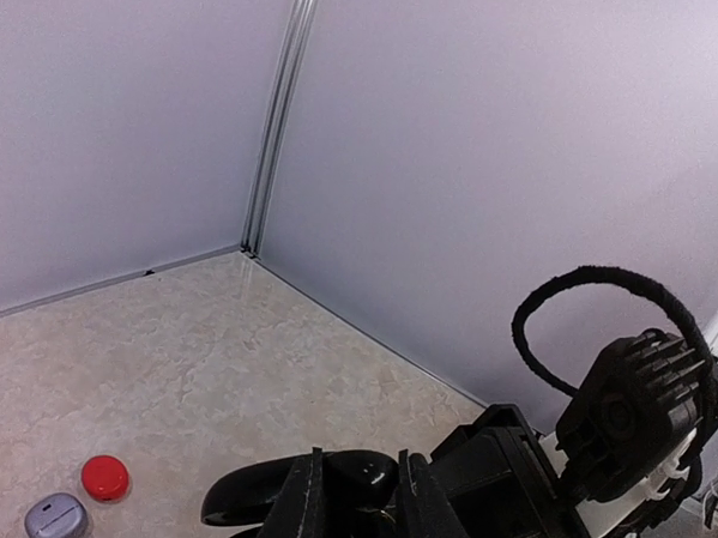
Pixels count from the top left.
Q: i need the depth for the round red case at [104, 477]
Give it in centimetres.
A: 32 centimetres
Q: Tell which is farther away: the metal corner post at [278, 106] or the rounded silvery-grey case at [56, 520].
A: the metal corner post
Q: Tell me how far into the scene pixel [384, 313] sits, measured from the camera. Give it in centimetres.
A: 77 centimetres
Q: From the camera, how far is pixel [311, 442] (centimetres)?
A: 47 centimetres
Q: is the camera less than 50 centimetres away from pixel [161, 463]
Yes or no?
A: yes
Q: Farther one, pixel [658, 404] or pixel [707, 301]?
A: pixel [707, 301]
